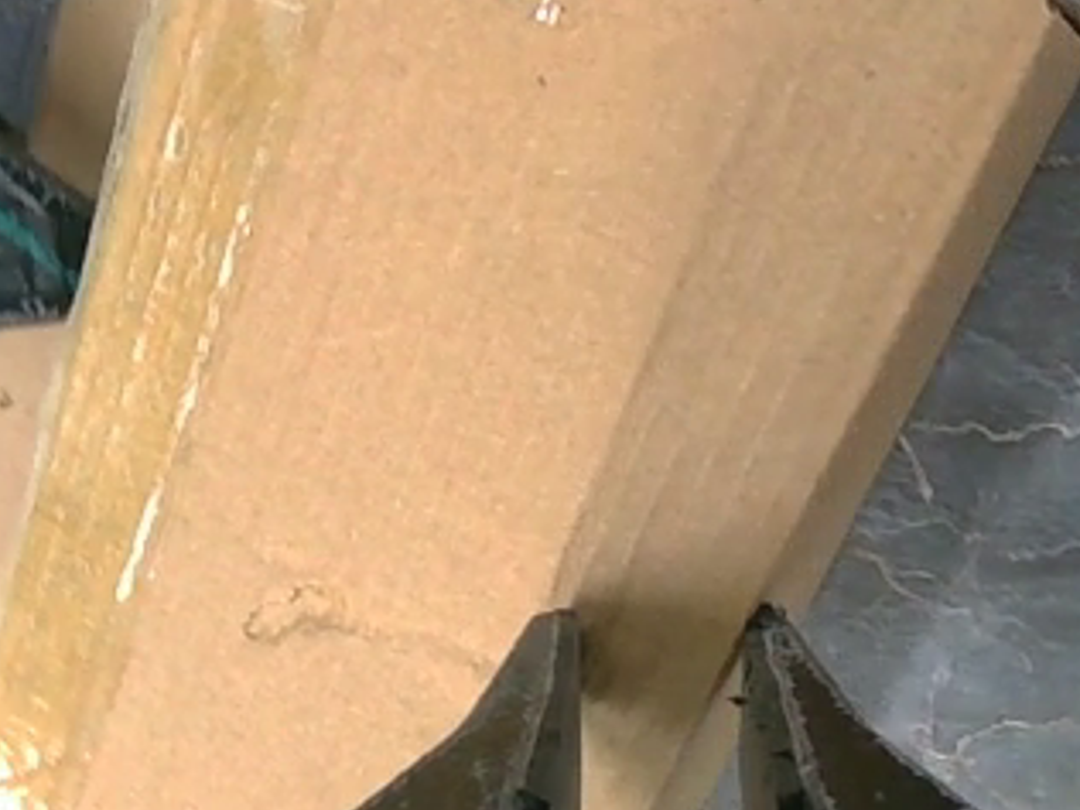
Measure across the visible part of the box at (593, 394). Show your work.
True size ~ 9.3 cm
Opposite edges: (90, 267), (875, 465)
Size in the image = sqrt((875 - 90)**2 + (465 - 267)**2) = 810 px
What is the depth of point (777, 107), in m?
0.130
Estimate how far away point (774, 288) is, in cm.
13.6
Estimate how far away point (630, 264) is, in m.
0.138
